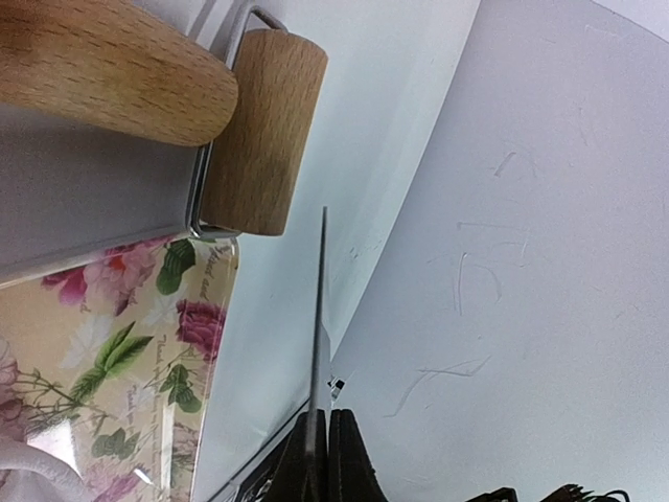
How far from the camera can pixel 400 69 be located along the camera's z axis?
0.797 ft

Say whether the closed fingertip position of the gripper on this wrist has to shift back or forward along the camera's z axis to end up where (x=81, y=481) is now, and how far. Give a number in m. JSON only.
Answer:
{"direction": "back", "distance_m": 0.018}

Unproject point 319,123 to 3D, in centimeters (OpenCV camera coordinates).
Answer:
(-0.3, -6.2, 17.6)

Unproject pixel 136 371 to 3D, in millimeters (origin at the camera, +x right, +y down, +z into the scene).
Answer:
(-77, 52, 126)

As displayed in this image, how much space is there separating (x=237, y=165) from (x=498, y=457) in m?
0.672

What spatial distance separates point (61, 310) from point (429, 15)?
306 mm

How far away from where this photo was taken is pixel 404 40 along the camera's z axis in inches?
8.68

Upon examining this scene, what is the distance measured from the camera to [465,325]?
1.651 ft

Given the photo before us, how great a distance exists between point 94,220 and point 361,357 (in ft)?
1.788

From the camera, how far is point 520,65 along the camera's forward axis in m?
0.408

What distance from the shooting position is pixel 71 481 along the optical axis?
0.234ft

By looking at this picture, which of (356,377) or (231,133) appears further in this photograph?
(356,377)

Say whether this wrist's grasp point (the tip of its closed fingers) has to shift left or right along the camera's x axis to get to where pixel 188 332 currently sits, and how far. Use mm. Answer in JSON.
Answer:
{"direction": "left", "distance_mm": 61}

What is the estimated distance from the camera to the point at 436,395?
0.540 metres

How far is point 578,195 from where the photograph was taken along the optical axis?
408 millimetres

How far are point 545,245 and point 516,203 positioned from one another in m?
0.073

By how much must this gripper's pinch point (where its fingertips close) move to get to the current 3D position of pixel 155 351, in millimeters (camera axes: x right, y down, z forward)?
(-71, -7, 40)

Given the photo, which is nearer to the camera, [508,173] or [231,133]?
[231,133]

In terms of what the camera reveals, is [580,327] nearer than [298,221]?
No

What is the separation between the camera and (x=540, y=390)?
1.540 feet

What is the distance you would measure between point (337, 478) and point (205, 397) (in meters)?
0.123

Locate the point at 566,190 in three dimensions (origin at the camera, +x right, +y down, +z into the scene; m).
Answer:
(0.336, -0.076, 0.416)

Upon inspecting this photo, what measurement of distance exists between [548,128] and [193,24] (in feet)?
1.598

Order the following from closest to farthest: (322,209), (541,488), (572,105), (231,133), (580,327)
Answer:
(231,133)
(322,209)
(572,105)
(580,327)
(541,488)

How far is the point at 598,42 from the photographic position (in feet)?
1.145

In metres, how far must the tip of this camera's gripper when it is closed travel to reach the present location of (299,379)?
0.344

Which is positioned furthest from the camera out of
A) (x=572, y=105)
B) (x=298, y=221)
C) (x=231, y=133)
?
(x=572, y=105)
